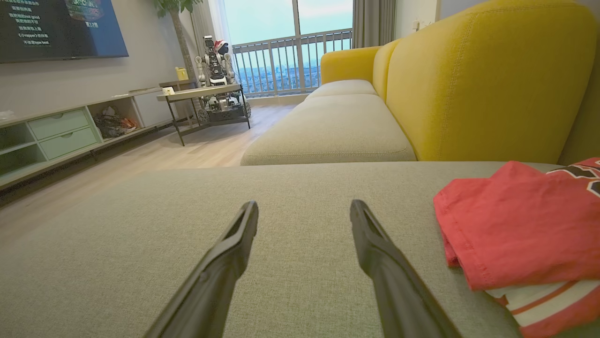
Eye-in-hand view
What's the depth of the point at (x=127, y=121) in this frame in meters? Answer in a sentence.

The camera sees the point at (x=127, y=121) at a depth of 2.31m.

Depth reading at the point at (x=114, y=130) in meters? Answer in a sentence.

The point at (x=114, y=130) appears at a camera distance of 2.17m.

From the camera, how far is the point at (x=508, y=100) in meters? Answer in a sentence.

Along the camera's viewing axis, the point at (x=508, y=100) is 0.50m out.

Need the farther of the point at (x=113, y=39) and the point at (x=60, y=114) from the camera. Answer in a sentence.

From the camera's viewpoint, the farther of the point at (x=113, y=39) and the point at (x=60, y=114) is the point at (x=113, y=39).

Please tell me whether the point at (x=128, y=27) or the point at (x=256, y=285) is farther from the camera. Answer in a sentence.

Between the point at (x=256, y=285) and the point at (x=128, y=27), the one that lies farther from the camera is the point at (x=128, y=27).

How far are the point at (x=128, y=27) and the point at (x=127, y=121) from each other in meters? Answer in a sentence.

The estimated distance from the point at (x=127, y=121) to the point at (x=128, y=27) is 1.12m.

